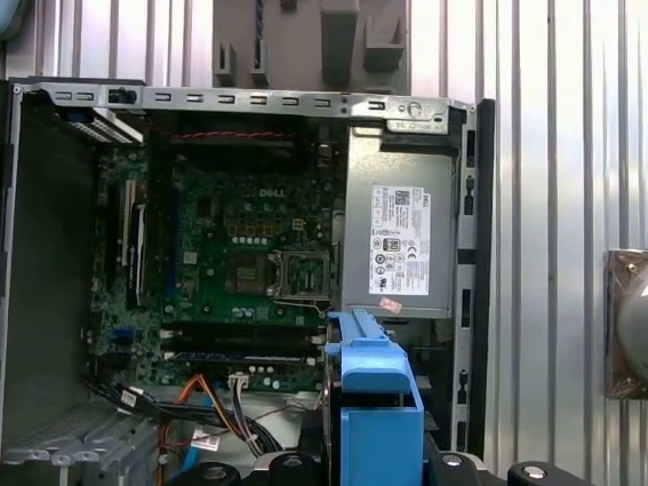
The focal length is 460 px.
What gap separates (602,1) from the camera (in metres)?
0.501

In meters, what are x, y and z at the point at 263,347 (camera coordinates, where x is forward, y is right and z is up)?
(0.452, -0.060, -0.104)

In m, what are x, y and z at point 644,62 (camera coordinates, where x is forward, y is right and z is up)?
(0.496, 0.355, 0.201)

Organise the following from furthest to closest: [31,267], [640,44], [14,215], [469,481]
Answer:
1. [640,44]
2. [31,267]
3. [14,215]
4. [469,481]

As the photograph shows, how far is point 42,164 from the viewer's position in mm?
373

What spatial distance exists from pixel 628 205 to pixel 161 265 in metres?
0.494

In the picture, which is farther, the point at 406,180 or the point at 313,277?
the point at 313,277

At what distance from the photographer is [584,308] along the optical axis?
1.572ft

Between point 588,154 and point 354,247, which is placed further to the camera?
point 588,154

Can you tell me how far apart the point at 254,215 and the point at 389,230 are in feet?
0.613

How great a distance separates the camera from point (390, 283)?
32.3 cm

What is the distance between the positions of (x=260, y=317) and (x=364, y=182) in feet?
0.665

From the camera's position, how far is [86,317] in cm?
45.5

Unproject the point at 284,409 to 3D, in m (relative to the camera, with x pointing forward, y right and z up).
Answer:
(0.458, -0.041, -0.170)

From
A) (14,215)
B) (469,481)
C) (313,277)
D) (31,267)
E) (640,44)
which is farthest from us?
(640,44)

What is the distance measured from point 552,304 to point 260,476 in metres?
0.455

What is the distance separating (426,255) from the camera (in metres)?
0.323

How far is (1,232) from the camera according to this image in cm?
31.6

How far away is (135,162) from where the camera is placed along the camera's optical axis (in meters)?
0.474

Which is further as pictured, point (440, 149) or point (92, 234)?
point (92, 234)

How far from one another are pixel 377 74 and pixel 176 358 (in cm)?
35.9

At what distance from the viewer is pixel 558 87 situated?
0.495 m

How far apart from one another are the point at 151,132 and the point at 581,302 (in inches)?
18.33
